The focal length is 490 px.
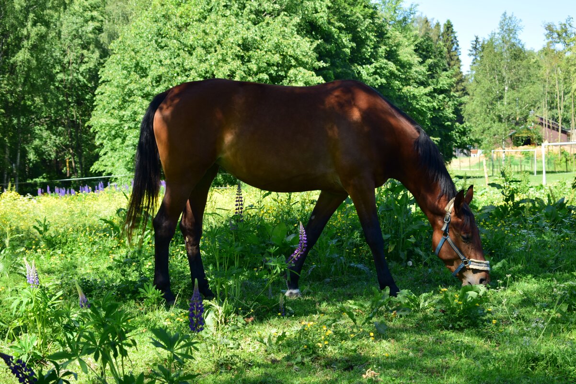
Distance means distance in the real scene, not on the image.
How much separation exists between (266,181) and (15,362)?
9.63ft

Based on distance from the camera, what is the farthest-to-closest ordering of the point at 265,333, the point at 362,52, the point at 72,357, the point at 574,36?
the point at 574,36 → the point at 362,52 → the point at 265,333 → the point at 72,357

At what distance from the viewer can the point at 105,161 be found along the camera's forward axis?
27219 mm

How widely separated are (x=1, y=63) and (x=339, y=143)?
2925 centimetres

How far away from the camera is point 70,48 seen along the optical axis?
117 feet

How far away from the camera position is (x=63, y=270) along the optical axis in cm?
587

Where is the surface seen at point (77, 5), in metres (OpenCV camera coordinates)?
(-15.02, -13.26, 34.75)

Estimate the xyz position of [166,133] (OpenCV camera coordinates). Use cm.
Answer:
(-121, -58, 485)

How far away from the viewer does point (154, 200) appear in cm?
497

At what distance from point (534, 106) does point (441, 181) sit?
63.1 m

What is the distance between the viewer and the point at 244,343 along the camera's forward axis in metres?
3.76

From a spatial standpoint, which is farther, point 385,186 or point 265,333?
point 385,186

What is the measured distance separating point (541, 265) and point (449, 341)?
3.04 m

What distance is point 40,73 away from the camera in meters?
28.8

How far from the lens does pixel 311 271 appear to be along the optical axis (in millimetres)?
5891

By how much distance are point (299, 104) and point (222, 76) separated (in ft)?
55.6

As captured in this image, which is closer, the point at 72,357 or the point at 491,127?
the point at 72,357

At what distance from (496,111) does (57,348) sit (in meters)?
57.9

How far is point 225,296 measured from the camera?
405 centimetres

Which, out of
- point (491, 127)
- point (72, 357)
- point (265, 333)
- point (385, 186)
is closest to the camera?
point (72, 357)

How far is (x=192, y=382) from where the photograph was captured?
10.2 ft

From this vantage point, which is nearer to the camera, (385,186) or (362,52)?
(385,186)

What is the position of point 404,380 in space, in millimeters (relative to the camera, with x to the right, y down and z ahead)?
(752, 1219, 3152)
